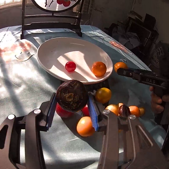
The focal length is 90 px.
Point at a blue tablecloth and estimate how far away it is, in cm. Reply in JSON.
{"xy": [13, 81], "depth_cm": 19.9}
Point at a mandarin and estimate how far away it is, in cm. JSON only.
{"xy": [98, 69], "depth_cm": 25.1}
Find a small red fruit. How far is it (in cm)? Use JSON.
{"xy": [70, 66], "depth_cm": 24.7}
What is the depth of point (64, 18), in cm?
103.3
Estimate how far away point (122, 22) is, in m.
1.277
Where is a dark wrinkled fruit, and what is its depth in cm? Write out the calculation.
Location: (72, 96)
Edges: (64, 82), (79, 110)
Span in the image = √((79 − 64)² + (110 − 82)²) = 32 px
Actual span ≈ 4.1 cm
Distance from the camera = focal length × actual span / span in the image = 90 × 4.1 / 32 = 11.5 cm
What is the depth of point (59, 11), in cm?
43.2
